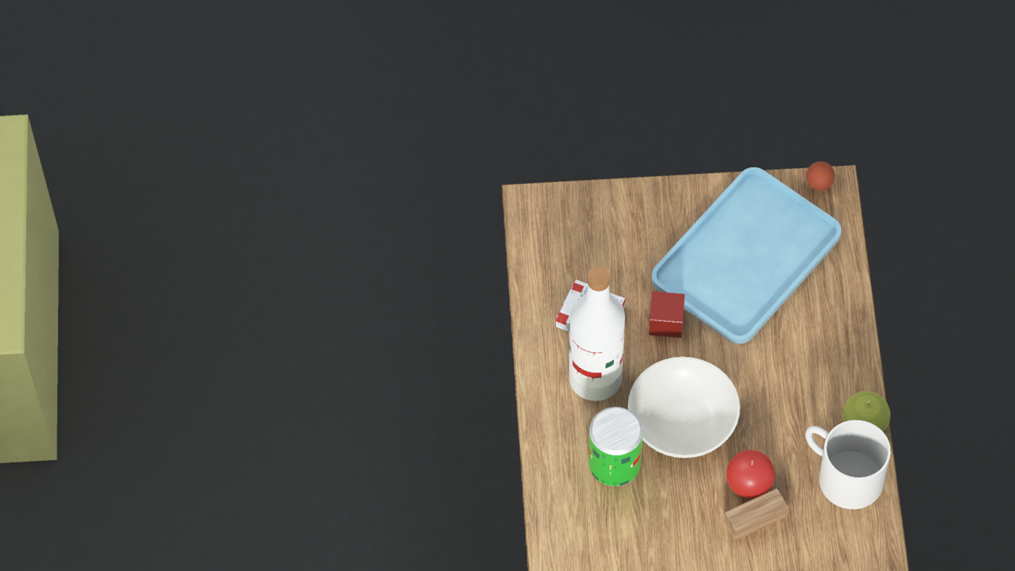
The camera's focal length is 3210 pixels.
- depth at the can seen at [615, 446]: 4.42 meters.
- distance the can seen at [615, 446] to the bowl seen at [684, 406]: 0.19 meters.
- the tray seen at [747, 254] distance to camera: 4.69 meters.
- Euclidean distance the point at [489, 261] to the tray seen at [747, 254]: 1.14 meters.
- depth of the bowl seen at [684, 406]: 4.57 meters.
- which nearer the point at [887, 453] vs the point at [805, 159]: The point at [887, 453].
